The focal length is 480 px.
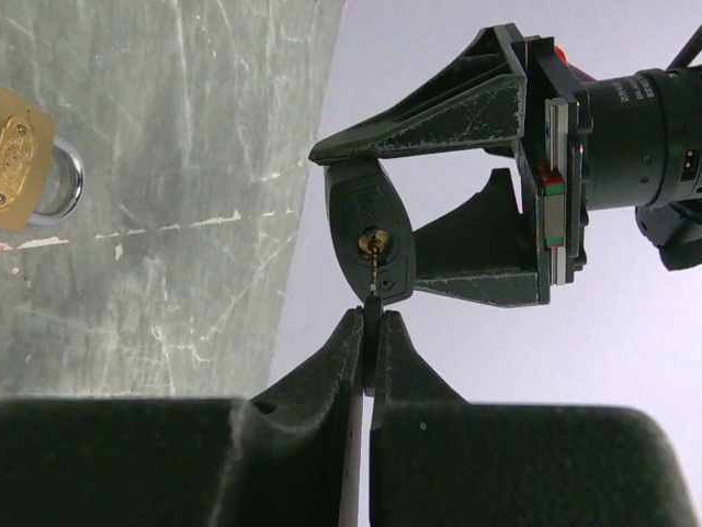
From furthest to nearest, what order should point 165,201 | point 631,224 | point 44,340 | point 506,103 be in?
point 631,224 > point 165,201 > point 44,340 > point 506,103

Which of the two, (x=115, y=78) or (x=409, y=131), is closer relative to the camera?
(x=409, y=131)

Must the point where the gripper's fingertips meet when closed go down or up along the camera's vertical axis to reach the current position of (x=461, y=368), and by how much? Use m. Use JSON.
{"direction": "down", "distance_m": 0.134}

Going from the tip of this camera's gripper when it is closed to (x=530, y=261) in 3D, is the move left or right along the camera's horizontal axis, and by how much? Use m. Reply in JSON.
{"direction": "right", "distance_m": 0.068}

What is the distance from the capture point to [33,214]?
0.158m

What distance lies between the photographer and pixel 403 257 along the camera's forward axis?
18.0 cm

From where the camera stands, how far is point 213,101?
29.2cm

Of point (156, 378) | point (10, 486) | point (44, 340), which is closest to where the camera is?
point (10, 486)

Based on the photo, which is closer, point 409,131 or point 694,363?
point 409,131

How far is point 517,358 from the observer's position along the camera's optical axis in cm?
66.8

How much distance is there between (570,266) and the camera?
0.633 ft

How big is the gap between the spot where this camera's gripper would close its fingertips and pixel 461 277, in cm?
6.4

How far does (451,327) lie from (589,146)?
1.692 feet

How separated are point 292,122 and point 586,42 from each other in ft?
1.400

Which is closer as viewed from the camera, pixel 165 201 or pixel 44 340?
pixel 44 340

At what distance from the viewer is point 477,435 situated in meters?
0.031

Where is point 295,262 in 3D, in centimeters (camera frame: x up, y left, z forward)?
(0.1, 7.7, 68.4)

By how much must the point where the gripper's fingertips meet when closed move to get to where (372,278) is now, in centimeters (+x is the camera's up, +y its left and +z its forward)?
(1.2, -0.1, 3.4)

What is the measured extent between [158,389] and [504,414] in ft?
1.036

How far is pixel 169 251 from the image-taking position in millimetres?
279

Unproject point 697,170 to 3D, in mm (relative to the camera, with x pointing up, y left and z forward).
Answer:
(37, -138, 177)

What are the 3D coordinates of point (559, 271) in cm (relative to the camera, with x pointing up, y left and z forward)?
(-0.3, -8.9, 19.5)

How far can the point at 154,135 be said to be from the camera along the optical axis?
9.21 inches

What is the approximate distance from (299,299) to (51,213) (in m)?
0.522

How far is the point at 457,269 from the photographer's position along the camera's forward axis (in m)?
0.199

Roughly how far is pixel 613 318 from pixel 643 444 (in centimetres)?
70.4

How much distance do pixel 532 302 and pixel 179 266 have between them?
0.679ft
